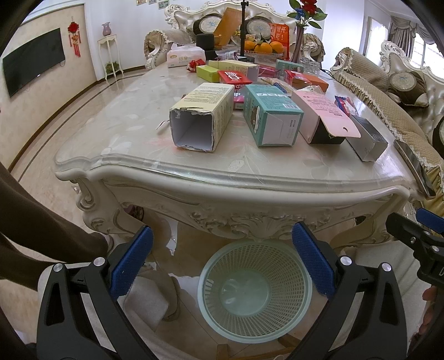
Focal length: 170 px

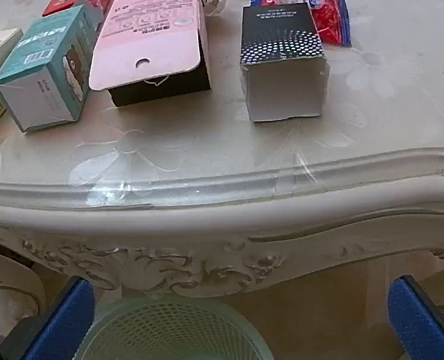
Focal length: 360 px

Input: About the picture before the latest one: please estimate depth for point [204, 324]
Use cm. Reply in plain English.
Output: That's 40.6 cm.
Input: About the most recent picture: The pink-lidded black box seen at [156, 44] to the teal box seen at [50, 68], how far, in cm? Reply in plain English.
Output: It comes to 6.5 cm.
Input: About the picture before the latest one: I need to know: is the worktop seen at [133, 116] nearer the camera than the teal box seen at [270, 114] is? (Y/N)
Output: N
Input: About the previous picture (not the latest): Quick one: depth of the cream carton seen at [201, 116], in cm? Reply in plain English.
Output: Looks like 15.5 cm.
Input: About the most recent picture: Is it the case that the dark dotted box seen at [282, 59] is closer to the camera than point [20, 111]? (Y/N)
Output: Y
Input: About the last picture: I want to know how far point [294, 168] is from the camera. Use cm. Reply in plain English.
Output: 17.1 cm from the camera.
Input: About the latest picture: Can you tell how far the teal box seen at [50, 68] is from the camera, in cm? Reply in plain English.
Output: The camera is 18.4 cm from the teal box seen at [50, 68].
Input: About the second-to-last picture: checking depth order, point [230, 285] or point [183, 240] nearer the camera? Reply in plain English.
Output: That would be point [230, 285].
